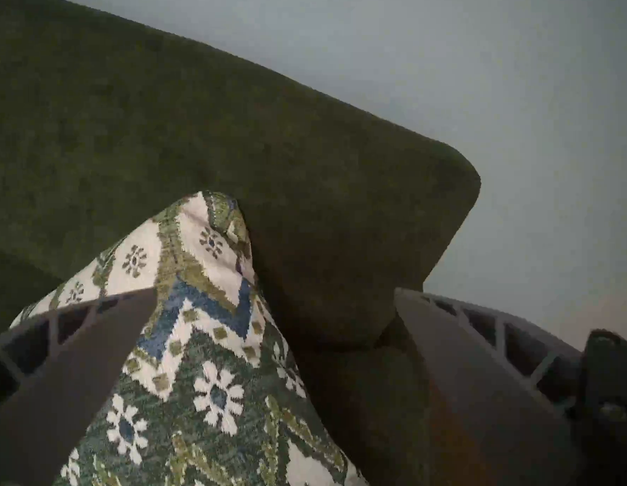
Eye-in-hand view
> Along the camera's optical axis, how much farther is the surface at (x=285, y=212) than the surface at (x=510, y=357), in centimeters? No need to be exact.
37 centimeters.
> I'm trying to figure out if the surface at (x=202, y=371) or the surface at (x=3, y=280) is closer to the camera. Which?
The surface at (x=202, y=371) is the nearer one.
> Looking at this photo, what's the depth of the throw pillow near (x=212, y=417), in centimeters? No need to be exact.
Around 28 centimeters.
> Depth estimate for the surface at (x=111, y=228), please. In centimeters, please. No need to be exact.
Estimated at 46 centimeters.
